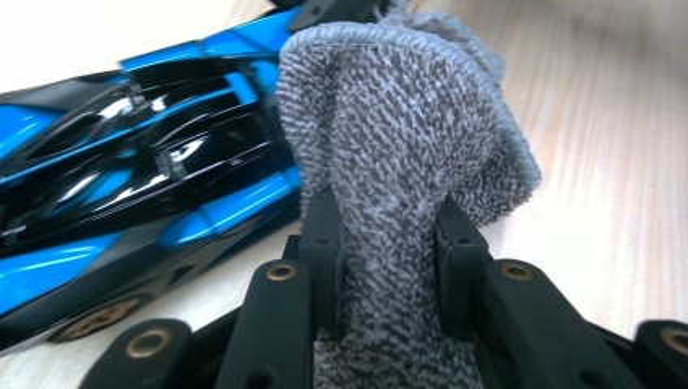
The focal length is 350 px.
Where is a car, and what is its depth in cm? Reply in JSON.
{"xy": [150, 174], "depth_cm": 9.1}
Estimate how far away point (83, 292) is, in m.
0.082
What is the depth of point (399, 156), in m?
0.077
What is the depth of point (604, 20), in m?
0.197
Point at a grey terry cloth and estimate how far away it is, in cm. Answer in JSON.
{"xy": [404, 135], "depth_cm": 7.7}
